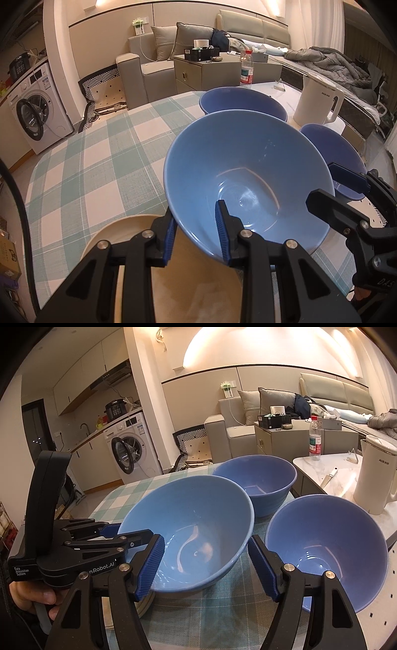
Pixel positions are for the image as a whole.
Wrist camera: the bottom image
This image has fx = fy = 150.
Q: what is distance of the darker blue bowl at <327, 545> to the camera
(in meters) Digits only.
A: 0.164
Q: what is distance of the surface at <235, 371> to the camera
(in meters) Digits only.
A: 1.438
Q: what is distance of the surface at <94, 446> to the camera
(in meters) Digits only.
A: 1.666
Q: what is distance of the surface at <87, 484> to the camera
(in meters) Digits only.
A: 2.076
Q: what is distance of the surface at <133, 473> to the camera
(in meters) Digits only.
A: 1.777
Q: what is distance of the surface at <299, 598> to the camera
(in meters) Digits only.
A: 0.048
